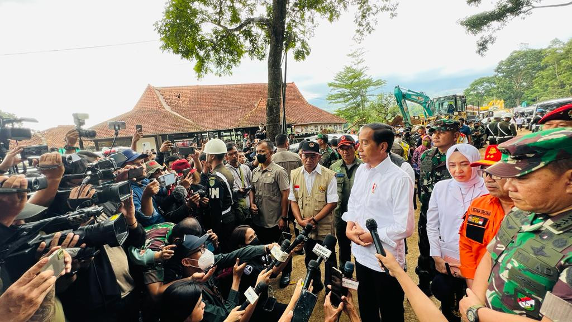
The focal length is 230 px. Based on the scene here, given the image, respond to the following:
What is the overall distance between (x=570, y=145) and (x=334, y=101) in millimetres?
32376

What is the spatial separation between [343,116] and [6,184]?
108ft

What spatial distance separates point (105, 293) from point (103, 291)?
0.09ft

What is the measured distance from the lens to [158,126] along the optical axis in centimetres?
1527

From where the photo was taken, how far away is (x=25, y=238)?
1191 mm

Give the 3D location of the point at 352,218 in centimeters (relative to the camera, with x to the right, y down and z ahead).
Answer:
(61, 54, 209)

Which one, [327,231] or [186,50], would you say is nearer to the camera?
[327,231]

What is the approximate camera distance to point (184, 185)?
9.36 feet

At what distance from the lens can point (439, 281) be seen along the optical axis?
1.91 meters

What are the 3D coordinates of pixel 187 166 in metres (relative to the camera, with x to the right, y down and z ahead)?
(-1.71, 0.10, 3.93)

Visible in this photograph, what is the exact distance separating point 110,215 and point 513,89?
6944cm

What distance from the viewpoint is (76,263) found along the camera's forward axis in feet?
4.50

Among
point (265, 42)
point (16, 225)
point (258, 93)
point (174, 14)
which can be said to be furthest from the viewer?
point (258, 93)

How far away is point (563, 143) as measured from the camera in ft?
2.50

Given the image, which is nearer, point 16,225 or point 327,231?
point 16,225

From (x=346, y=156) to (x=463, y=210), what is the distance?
58.7 inches

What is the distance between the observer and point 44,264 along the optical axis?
105 cm

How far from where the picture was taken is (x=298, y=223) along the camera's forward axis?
2.93 m

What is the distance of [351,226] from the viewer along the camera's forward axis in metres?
1.96

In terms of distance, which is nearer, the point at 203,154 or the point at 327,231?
the point at 327,231

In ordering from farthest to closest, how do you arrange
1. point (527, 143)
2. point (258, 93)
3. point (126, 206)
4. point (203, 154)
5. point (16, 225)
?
point (258, 93) > point (203, 154) > point (126, 206) > point (16, 225) > point (527, 143)

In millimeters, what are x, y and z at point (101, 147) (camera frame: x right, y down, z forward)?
(-12575, -894, 15336)

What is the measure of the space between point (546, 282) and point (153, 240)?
2586 mm
